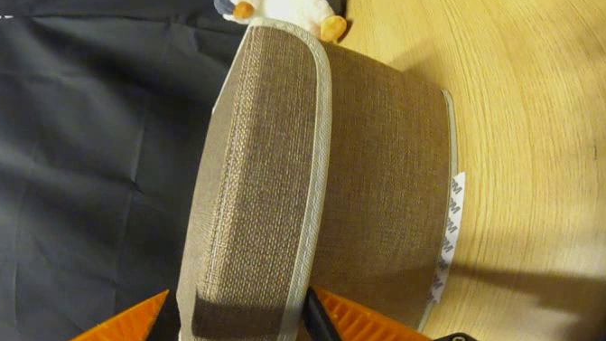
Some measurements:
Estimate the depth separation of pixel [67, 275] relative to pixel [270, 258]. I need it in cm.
Roughly 54.4 centimetres farther from the camera.

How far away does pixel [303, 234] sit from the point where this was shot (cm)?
It's about 13.6 centimetres away.

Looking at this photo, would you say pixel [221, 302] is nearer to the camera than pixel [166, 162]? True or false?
True.

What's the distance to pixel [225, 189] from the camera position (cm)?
Roughly 12.5 centimetres from the viewpoint.

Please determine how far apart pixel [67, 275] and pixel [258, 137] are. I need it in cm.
Around 98.8 centimetres.

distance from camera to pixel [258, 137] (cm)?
It's about 13.1 centimetres away.

